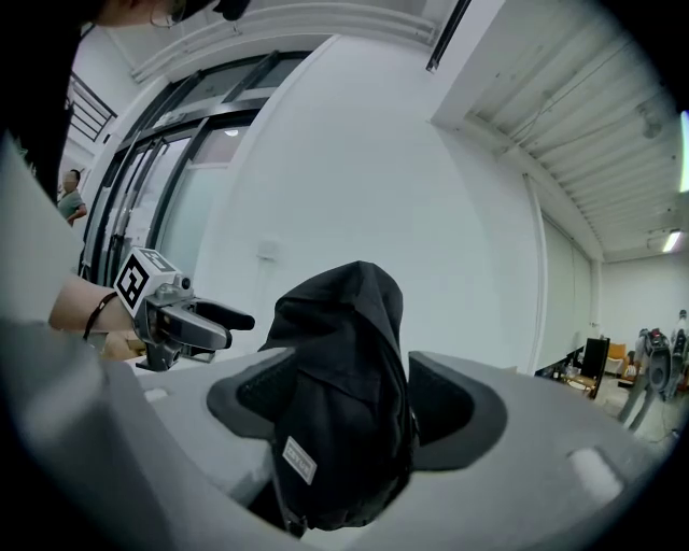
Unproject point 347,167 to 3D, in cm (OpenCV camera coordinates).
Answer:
(0.7, -55.1, 77.0)

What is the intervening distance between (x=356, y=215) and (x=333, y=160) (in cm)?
34.7

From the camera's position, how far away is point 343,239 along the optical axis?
733 mm

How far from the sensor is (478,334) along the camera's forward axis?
75.3cm

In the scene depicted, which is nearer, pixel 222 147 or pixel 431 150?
pixel 431 150

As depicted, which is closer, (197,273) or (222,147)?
(197,273)

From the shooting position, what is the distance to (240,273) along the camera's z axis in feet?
2.239

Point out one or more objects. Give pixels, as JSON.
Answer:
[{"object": "backpack", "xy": [345, 378]}]

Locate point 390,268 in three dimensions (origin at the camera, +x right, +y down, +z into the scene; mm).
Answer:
(204, -16, 735)

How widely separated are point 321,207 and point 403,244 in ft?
1.415

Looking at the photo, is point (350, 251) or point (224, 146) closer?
point (350, 251)

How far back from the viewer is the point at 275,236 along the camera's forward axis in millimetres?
710

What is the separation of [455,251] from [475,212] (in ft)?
1.123

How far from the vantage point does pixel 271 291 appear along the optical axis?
2.257ft

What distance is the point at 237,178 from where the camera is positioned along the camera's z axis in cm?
70.5

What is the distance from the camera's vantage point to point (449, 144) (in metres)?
0.868

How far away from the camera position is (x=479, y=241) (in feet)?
2.668

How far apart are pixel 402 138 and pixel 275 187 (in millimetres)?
834
